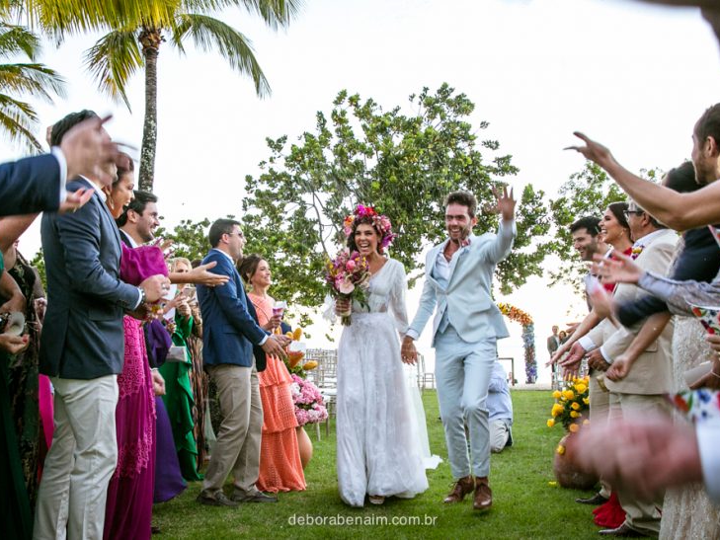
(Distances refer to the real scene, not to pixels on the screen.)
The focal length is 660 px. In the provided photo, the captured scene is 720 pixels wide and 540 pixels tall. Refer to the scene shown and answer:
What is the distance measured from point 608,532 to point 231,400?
10.8 feet

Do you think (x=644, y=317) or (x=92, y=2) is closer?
(x=644, y=317)

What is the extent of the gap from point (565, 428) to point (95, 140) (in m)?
5.96

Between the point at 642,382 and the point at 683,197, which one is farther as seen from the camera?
the point at 642,382

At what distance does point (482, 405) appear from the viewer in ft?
18.9

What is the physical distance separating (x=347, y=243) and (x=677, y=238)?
11.8ft

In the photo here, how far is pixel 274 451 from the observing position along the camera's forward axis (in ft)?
22.6

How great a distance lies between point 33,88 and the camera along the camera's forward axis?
72.6ft

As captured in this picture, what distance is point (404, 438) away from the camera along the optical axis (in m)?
6.29

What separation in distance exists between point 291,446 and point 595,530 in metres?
3.31

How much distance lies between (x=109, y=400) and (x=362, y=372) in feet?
10.8

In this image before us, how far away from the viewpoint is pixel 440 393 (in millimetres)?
6149

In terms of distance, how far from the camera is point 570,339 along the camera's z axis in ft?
17.7

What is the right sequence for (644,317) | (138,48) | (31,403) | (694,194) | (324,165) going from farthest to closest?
(324,165)
(138,48)
(31,403)
(644,317)
(694,194)

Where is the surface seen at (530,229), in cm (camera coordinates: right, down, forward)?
(575, -136, 2233)

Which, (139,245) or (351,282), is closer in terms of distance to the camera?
(139,245)

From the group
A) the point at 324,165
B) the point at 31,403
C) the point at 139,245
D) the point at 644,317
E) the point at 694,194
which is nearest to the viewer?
the point at 694,194

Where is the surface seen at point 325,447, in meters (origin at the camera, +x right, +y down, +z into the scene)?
(-0.53, 2.71, 10.14)

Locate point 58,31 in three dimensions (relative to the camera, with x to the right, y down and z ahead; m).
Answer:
(-6.67, -5.30, 14.76)

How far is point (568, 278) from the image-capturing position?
99.9 ft

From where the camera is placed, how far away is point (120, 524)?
403cm

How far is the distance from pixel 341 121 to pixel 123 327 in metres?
19.1

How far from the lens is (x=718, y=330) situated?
7.76 ft
